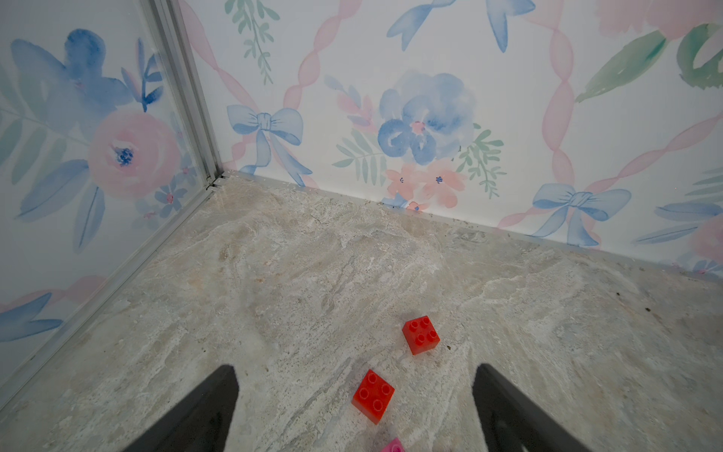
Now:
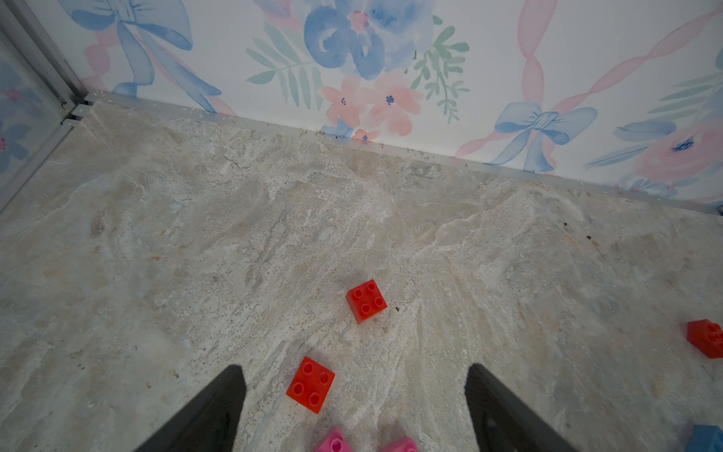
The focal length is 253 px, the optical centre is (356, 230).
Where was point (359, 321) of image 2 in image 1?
[414, 352]
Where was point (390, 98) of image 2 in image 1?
[439, 179]
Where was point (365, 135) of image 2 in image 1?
[417, 206]
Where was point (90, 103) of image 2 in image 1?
[225, 177]
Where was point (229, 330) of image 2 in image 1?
[307, 341]
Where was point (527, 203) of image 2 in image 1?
[573, 271]
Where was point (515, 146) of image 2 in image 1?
[555, 221]
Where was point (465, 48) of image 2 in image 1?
[500, 143]
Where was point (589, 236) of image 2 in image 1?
[648, 309]
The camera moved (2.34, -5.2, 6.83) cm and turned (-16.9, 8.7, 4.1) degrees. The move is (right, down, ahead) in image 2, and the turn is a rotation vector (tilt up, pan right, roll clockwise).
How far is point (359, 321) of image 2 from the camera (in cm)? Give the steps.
Same point in image 1: (414, 352)
Lens distortion: small, but non-square pixels can throw off triangulation
Depth: about 25.8 cm
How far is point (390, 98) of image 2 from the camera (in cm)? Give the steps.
Same point in image 1: (439, 179)
Lens distortion: small, but non-square pixels can throw off triangulation
Depth: about 36.1 cm
